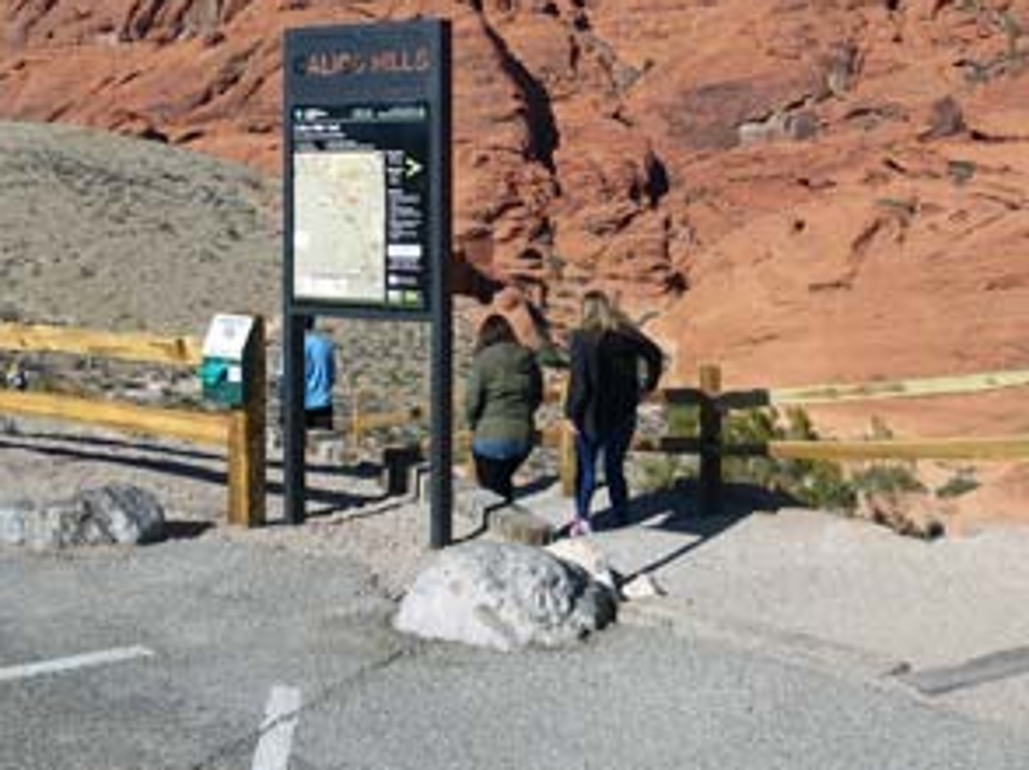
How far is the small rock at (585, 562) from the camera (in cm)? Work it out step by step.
Endpoints: (550, 542), (621, 589)
Physical size ≈ 42.6 cm
Apparent size = √((621 - 550)² + (589 - 542)²) = 85 px
Focal length ≈ 1400 px
Distance = focal length × physical size / apparent size = 1400 × 42.6 / 85 = 701.6 cm
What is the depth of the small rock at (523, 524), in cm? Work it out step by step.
Endpoints: (486, 515), (553, 531)
Physical size ≈ 38.4 cm
Apparent size = √((553 - 486)² + (531 - 515)²) = 69 px
Distance = focal length × physical size / apparent size = 1400 × 38.4 / 69 = 779.1 cm
